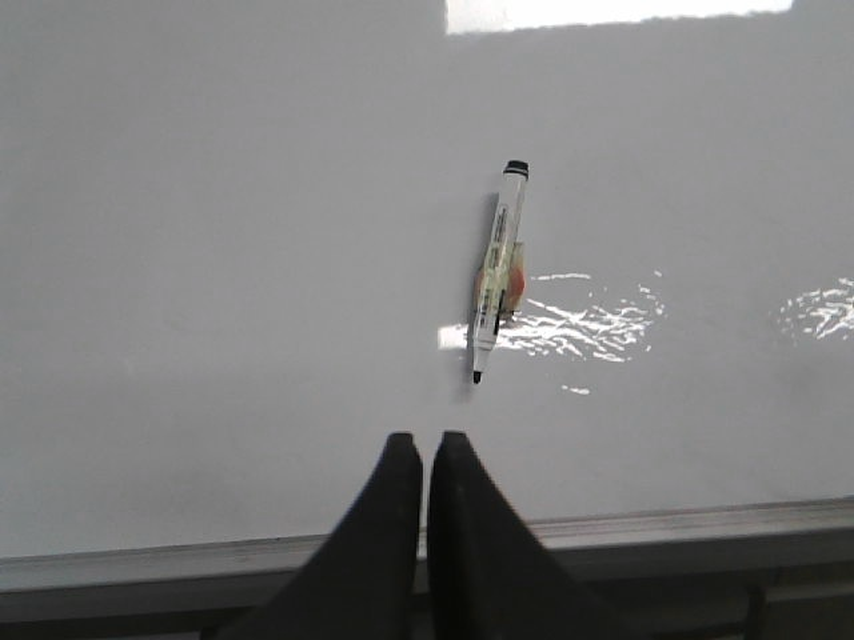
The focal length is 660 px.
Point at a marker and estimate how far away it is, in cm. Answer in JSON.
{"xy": [494, 286], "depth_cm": 38.7}
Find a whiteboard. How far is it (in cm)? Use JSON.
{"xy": [247, 187], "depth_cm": 41.2}
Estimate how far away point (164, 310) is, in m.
0.400
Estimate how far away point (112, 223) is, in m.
0.406
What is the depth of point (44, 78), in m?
0.415
